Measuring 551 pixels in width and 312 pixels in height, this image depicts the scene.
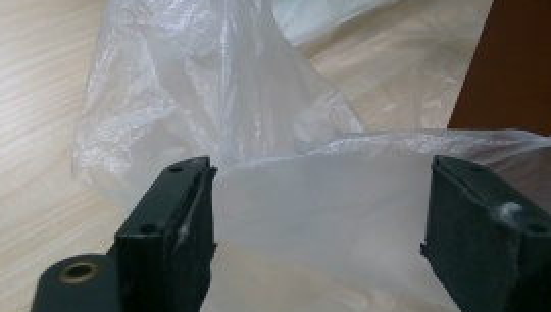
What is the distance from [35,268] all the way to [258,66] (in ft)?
0.451

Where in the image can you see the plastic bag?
(262, 166)

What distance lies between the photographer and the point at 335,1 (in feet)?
0.914

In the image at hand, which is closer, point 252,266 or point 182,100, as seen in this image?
point 182,100

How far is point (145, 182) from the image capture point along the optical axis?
5.42 inches

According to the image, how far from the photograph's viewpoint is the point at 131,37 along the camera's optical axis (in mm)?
150

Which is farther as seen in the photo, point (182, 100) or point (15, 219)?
point (15, 219)

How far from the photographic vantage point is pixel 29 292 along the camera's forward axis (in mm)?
191

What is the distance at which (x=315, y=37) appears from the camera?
29.1cm

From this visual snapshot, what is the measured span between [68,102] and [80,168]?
16.2 cm

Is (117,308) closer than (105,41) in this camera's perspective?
Yes

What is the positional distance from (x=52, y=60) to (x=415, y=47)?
0.256m

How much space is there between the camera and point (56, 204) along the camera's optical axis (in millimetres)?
223

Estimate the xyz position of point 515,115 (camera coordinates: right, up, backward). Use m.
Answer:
(0.080, 0.014, -0.146)

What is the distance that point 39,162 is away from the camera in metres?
0.243

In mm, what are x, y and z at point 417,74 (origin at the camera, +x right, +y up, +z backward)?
(97, 56, -299)

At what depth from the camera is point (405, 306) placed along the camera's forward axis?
18.6cm

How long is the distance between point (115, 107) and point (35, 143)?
0.452ft
